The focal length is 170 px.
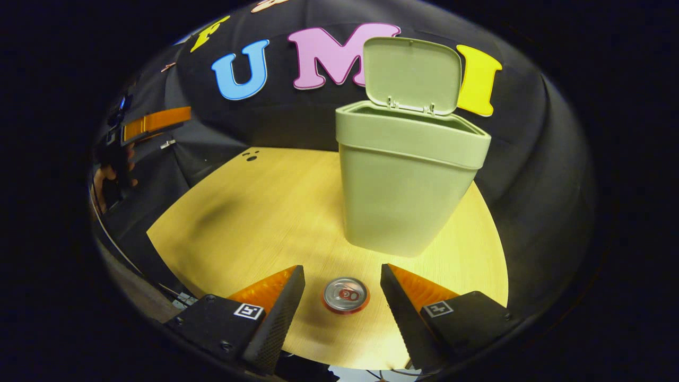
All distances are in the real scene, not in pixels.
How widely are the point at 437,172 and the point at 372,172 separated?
0.081 metres

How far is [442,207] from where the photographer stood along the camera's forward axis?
0.199 m

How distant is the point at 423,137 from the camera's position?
5.96 inches

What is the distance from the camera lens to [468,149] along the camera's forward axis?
13.5cm

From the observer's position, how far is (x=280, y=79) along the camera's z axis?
42.6cm

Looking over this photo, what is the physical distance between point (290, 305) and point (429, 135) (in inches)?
8.27

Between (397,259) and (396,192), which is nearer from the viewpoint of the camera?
(396,192)

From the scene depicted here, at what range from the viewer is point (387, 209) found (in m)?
0.244

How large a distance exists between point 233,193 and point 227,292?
14.90 inches

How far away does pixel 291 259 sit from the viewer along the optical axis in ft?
1.036

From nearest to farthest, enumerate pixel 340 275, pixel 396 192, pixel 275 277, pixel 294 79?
pixel 275 277, pixel 396 192, pixel 340 275, pixel 294 79

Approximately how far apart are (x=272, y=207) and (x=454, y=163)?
0.433 metres

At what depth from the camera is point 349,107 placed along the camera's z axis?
0.225 m

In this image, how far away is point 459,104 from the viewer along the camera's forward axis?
0.342 m

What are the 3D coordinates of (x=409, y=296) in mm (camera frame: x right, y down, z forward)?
(45, 73, 86)

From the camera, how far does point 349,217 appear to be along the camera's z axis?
29.3 cm

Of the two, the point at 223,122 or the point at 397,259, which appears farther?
the point at 223,122

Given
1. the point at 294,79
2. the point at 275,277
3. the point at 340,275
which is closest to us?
the point at 275,277

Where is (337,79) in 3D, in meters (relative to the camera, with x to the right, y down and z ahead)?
(-0.006, -0.408, 0.404)

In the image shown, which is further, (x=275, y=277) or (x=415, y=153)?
(x=415, y=153)

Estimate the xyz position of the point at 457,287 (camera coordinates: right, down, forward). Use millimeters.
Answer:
(233, 203, 228)

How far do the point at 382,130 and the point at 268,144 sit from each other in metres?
0.759

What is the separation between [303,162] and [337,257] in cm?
46.2
